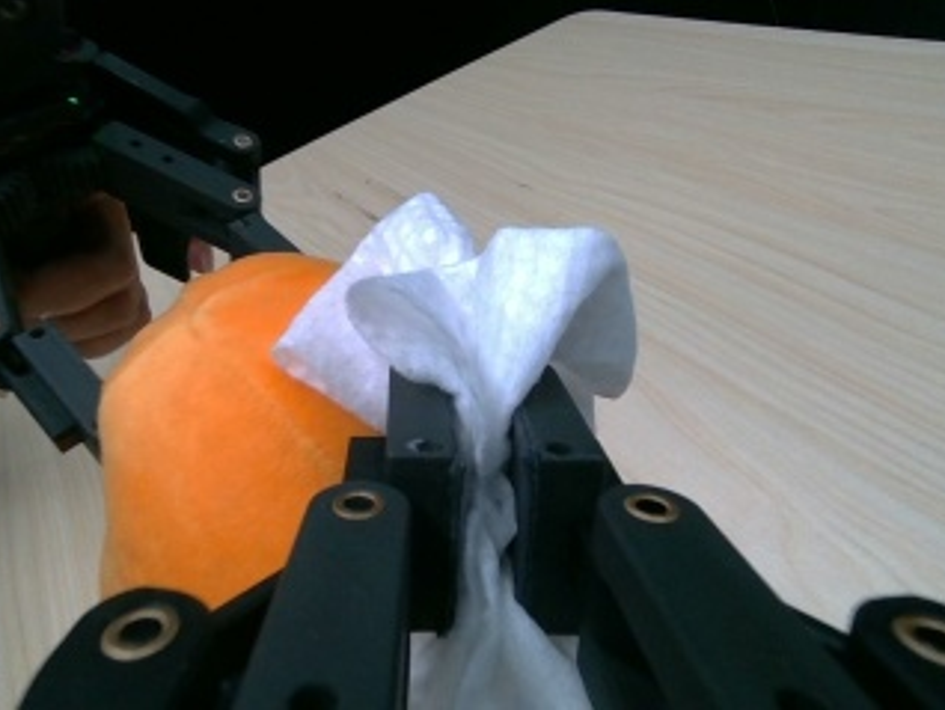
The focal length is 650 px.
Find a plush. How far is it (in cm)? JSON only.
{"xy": [224, 438], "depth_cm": 9.2}
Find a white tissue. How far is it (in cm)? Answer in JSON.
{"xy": [435, 310], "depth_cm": 9.3}
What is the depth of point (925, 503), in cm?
19.4
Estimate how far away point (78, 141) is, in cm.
17.9
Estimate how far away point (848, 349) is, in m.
0.244
